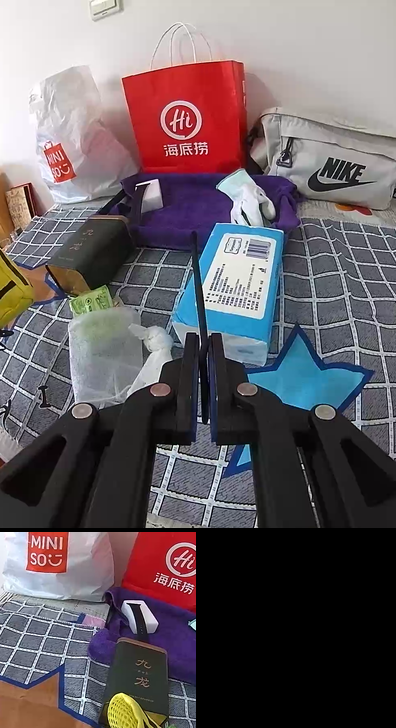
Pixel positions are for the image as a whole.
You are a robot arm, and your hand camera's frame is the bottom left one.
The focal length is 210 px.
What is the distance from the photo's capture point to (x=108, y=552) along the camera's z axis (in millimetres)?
433

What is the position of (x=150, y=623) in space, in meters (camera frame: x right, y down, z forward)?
(0.105, -0.014, 0.413)

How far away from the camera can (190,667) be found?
0.327 metres

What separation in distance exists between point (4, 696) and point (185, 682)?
30.5 centimetres

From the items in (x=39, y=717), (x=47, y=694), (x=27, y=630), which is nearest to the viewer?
(x=39, y=717)

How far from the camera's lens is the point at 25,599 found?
1.465 ft

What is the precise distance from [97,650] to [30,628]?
0.139m

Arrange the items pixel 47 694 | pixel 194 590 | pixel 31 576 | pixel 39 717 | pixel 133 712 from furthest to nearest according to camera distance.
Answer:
pixel 194 590, pixel 31 576, pixel 47 694, pixel 39 717, pixel 133 712

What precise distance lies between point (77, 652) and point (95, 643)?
3.6 centimetres

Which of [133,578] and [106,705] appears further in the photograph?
[133,578]

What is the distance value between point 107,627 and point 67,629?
76 mm

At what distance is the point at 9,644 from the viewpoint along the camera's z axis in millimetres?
343

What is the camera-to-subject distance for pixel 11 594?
0.461 m

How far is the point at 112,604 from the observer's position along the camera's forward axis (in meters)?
0.437

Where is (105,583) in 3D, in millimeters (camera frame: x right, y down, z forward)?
(15, -107, 468)

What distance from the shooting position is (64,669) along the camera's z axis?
319mm

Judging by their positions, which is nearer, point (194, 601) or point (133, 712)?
point (133, 712)

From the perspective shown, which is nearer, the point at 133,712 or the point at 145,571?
the point at 133,712

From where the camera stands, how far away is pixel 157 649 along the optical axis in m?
0.306

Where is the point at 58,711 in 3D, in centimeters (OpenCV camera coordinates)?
(-5.6, 10.5, 26.0)

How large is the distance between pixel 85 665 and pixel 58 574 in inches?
7.52

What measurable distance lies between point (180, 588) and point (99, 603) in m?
0.193

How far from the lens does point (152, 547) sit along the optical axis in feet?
1.390
